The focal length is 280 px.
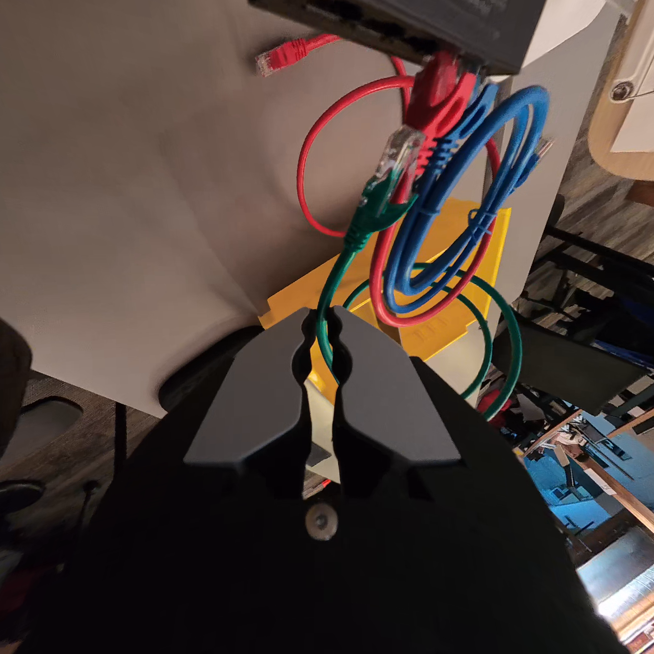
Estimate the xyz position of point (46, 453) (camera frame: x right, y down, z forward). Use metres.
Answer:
(-1.317, 0.594, 1.290)

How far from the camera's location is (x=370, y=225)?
3.57 inches

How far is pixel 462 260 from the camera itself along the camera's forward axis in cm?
18.1

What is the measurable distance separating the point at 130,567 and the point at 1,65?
0.272 meters

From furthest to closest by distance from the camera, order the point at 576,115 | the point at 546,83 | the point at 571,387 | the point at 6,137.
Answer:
the point at 571,387
the point at 576,115
the point at 546,83
the point at 6,137

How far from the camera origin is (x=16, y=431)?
426 mm

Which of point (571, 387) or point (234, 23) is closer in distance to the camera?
point (234, 23)

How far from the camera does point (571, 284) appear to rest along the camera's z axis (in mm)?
2700

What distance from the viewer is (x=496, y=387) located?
424.9 centimetres

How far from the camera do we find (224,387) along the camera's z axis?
8.4 centimetres

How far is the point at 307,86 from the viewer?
0.766 ft

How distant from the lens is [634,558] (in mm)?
4217

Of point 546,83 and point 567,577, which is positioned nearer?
point 567,577

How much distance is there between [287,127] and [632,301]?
2.884 m

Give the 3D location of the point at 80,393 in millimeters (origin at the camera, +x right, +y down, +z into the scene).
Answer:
(-1042, 280, 1164)

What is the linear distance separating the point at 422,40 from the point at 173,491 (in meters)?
0.125

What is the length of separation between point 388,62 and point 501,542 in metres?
0.340

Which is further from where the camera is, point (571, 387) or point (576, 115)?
point (571, 387)

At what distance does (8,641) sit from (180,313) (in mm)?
2261

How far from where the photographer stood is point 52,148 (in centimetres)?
19.0

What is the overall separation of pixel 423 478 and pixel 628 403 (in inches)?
116.24

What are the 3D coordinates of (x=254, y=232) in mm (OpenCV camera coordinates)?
(-78, -99, 293)

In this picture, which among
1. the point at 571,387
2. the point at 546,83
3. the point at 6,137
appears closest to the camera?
the point at 6,137
